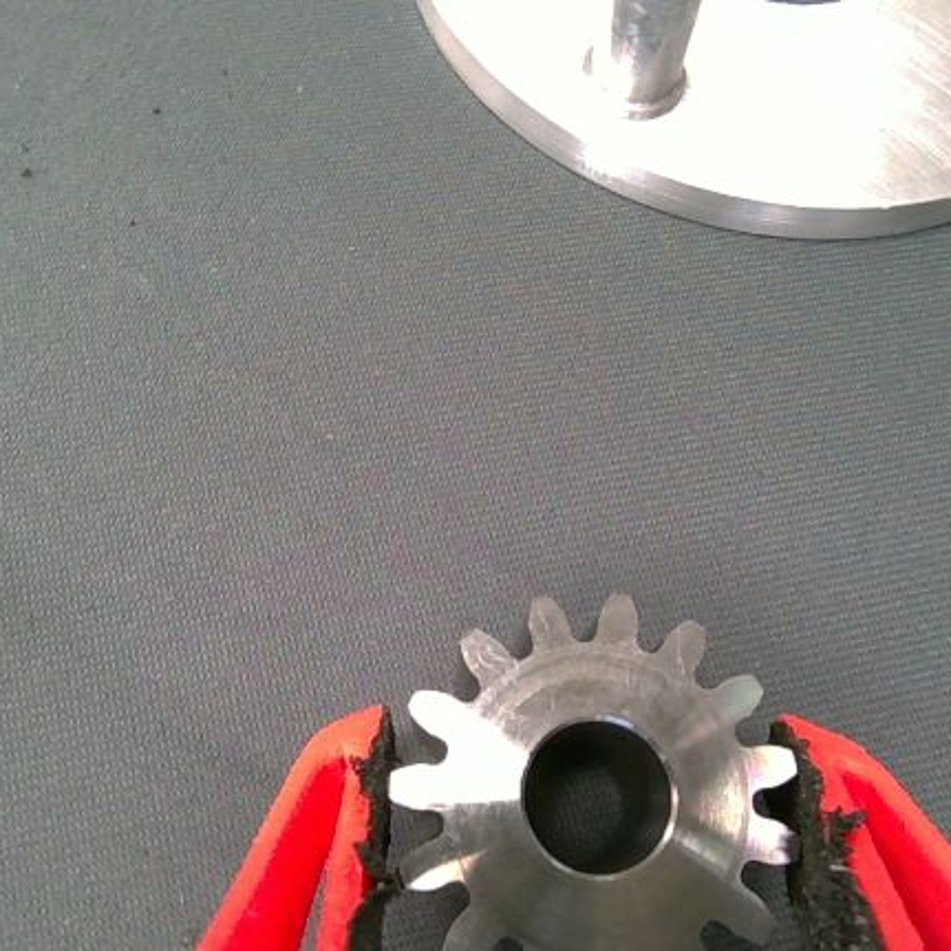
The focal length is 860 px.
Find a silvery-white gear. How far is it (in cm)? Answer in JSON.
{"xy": [616, 704], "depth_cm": 9.2}
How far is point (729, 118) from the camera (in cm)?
13.8
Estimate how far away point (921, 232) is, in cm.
14.1
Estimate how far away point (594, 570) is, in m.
0.118
